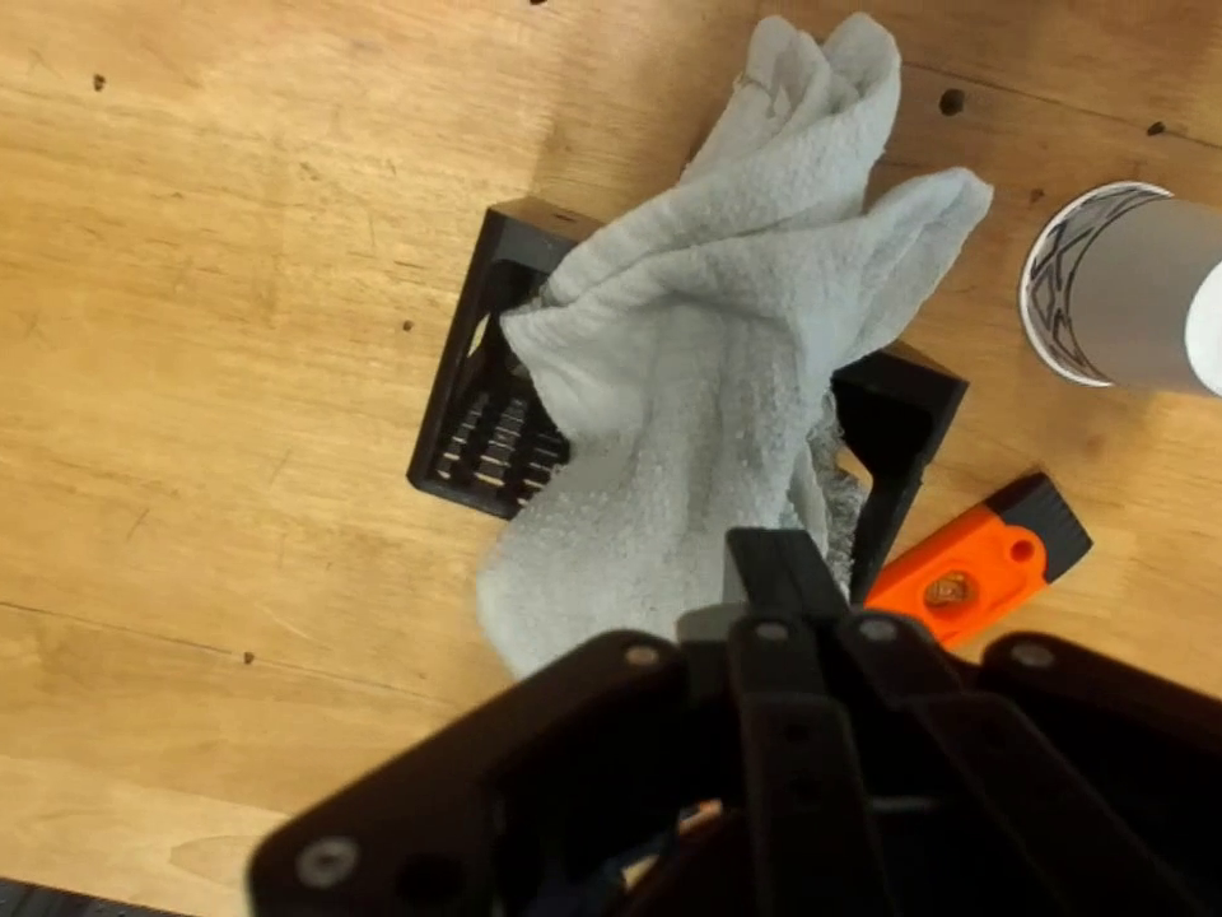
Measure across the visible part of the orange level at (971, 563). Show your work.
Actual size ≈ 4.5 cm
Endpoints: (946, 525), (1006, 613)
Apparent size = √((1006 - 946)² + (613 - 525)²) = 107 px
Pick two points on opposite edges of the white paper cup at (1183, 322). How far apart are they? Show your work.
Actual size ≈ 5.7 cm
Endpoints: (1164, 388), (1218, 212)
Apparent size = √((1218 - 1164)² + (388 - 212)²) = 184 px
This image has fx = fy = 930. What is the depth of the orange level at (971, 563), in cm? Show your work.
Distance from the camera = focal length × actual size / apparent size = 930 × 4.5 / 107 = 39.1 cm
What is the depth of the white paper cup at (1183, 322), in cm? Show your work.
Distance from the camera = focal length × actual size / apparent size = 930 × 5.7 / 184 = 28.8 cm
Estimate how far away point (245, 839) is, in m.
0.450
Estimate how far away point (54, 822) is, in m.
0.449
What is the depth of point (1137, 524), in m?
0.397
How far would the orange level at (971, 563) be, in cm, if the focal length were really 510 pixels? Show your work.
Distance from the camera = focal length × actual size / apparent size = 510 × 4.5 / 107 = 21.4 cm
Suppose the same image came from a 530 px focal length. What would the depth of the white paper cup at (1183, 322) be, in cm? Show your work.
Distance from the camera = focal length × actual size / apparent size = 530 × 5.7 / 184 = 16.4 cm
